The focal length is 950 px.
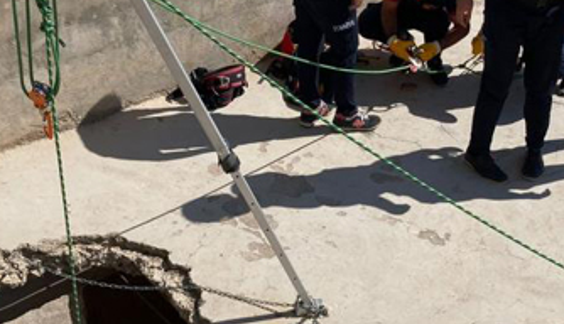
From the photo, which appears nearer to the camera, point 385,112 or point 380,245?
point 380,245

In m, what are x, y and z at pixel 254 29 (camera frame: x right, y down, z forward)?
(-0.18, -0.88, 6.27)

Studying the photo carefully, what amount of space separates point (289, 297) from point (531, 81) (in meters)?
1.78

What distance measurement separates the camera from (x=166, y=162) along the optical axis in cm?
541

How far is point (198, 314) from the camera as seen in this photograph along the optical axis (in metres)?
4.45

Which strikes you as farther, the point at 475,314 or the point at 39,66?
the point at 39,66

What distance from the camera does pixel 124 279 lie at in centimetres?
515

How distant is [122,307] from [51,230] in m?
1.31

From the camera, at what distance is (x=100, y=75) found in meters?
5.67

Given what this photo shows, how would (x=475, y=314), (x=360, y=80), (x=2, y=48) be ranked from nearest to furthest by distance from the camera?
(x=475, y=314)
(x=2, y=48)
(x=360, y=80)

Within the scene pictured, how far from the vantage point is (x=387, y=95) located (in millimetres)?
6084

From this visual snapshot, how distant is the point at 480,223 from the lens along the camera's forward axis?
195 inches

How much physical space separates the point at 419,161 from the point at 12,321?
2.94 m

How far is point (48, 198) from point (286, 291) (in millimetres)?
1459

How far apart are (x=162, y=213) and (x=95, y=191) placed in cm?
42

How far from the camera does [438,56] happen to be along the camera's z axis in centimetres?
603

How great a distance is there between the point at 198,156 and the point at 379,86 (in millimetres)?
1391

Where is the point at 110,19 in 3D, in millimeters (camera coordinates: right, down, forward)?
(-987, -826, 5531)

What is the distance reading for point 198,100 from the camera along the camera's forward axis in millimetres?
3729

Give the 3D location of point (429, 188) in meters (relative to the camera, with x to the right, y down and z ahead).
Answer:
(0.74, 0.13, 4.73)

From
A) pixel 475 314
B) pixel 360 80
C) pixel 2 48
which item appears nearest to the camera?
pixel 475 314

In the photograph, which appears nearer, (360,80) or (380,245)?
(380,245)

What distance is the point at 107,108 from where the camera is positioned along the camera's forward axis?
5.80 m
